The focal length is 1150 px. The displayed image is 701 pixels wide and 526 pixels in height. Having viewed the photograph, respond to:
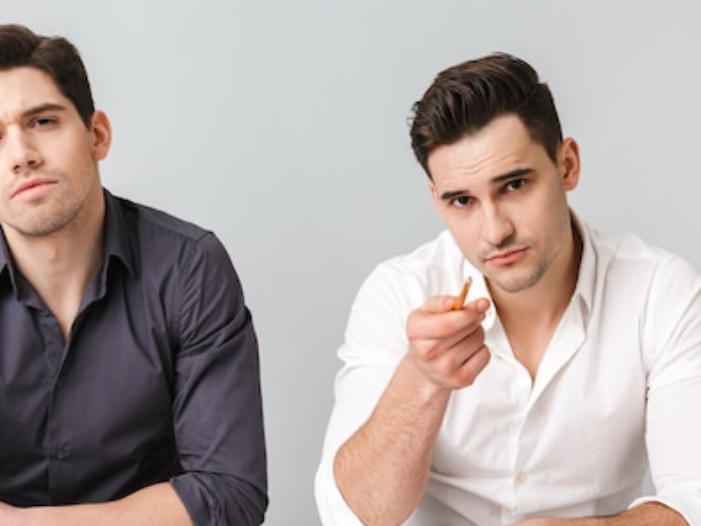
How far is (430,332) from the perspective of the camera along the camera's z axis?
1.61m

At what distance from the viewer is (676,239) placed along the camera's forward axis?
2.99 meters

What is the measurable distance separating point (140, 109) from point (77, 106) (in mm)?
896

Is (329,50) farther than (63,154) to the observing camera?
Yes

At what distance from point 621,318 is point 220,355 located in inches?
26.9

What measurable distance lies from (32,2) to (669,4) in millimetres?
1622

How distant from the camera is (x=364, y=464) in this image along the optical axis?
1.79 m

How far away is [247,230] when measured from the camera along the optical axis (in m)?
2.93

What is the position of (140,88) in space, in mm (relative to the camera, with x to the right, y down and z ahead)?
(-533, -442, 2914)

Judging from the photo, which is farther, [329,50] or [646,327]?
[329,50]

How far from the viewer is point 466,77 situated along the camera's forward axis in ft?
6.36

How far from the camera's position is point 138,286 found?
2.00 metres

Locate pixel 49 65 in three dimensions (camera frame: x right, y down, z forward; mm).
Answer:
(-524, -344, 1996)

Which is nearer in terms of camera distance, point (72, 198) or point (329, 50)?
point (72, 198)

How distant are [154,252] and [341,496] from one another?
1.84 feet

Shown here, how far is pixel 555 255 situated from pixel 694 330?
0.83 feet

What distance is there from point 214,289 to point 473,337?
523mm

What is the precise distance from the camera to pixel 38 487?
1.97 meters

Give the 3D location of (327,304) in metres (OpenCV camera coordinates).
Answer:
(-0.06, 0.10, 2.95)

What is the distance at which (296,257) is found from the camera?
2.94 meters

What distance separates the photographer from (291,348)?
2.94 m
